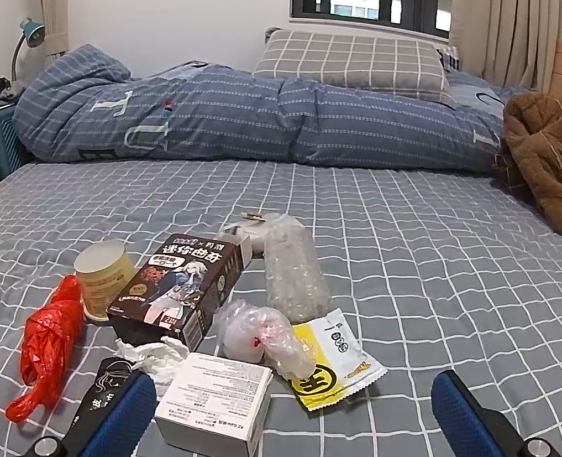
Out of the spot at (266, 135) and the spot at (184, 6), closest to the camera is the spot at (266, 135).
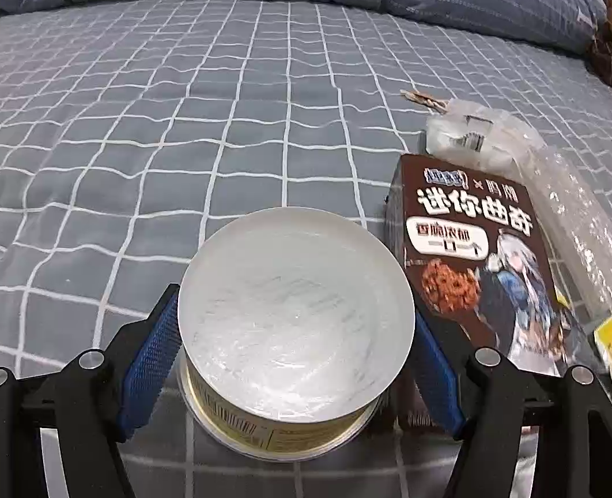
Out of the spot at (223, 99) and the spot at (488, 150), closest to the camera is the spot at (488, 150).
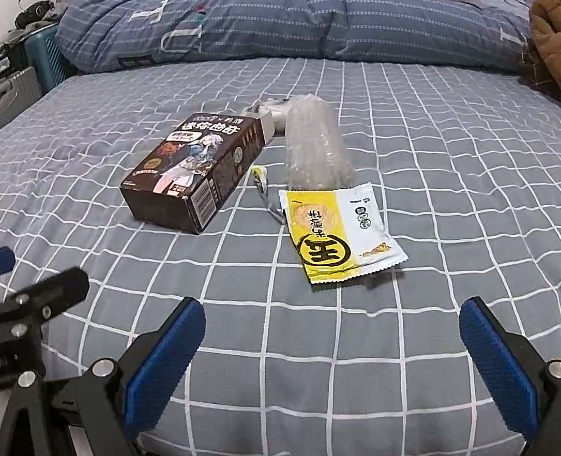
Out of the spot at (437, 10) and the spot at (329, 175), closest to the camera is the spot at (329, 175).
